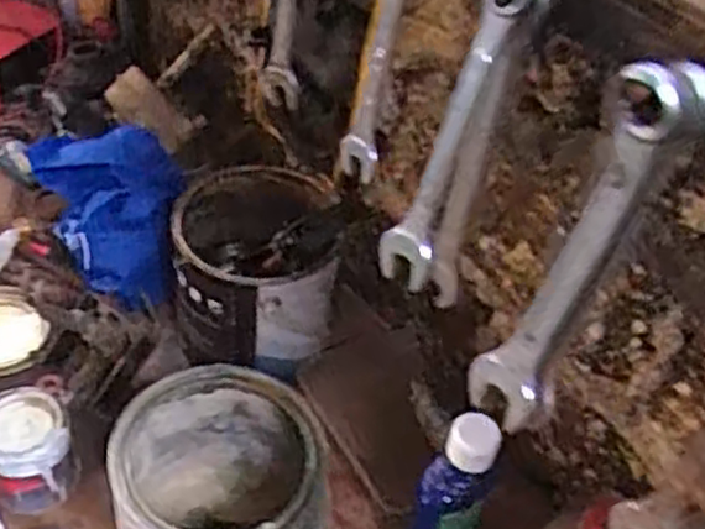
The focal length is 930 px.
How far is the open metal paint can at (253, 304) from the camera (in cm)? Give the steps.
Opposite edges: (259, 165), (260, 371)
Actual span ≈ 18.6 cm
Apparent span = √((260 − 259)² + (371 − 165)²) = 206 px
Depth = focal length × actual span / apparent span = 930 × 18.6 / 206 = 84.0 cm
